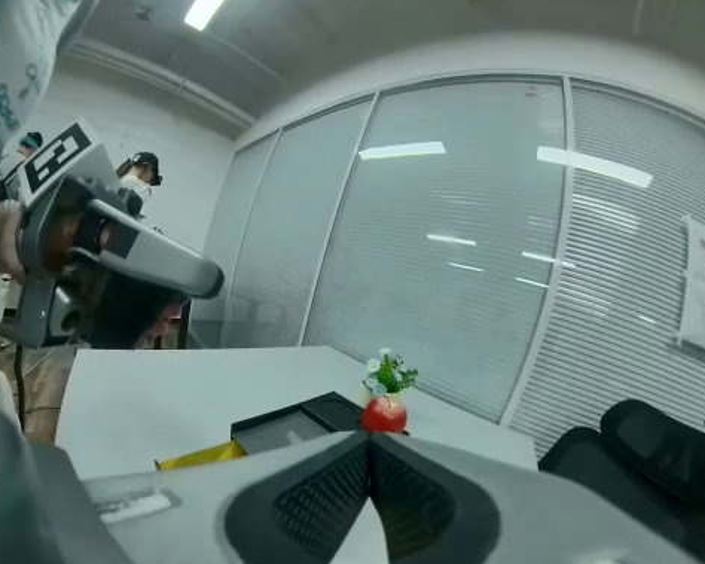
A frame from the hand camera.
Between the drawer at 299,426 and the spot at 573,424, the one closer to the camera is the drawer at 299,426.
From where the picture was taken, the apple at 384,415 is about 32cm away.
The extra depth of the spot at 195,185 over the spot at 176,408 is 220cm.
The drawer at 299,426 lies at a distance from the apple at 384,415 of about 15cm.
The estimated depth of the spot at 478,293 from the camera is 79cm.
The spot at 197,201 sits 260cm from the camera.
